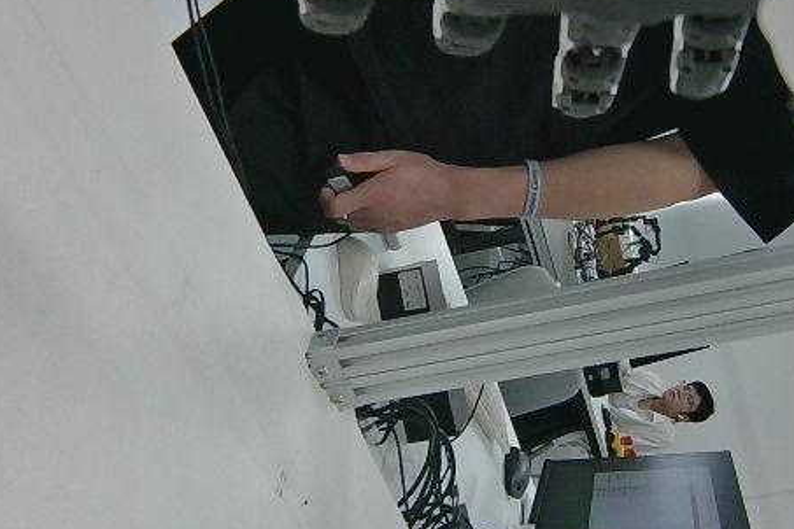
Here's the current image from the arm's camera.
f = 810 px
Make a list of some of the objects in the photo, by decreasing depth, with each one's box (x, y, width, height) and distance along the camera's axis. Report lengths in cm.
- black computer mouse: [503, 447, 28, 52]; 163.7 cm
- black box: [377, 261, 70, 60]; 111.6 cm
- white wristband: [521, 159, 21, 60]; 92.7 cm

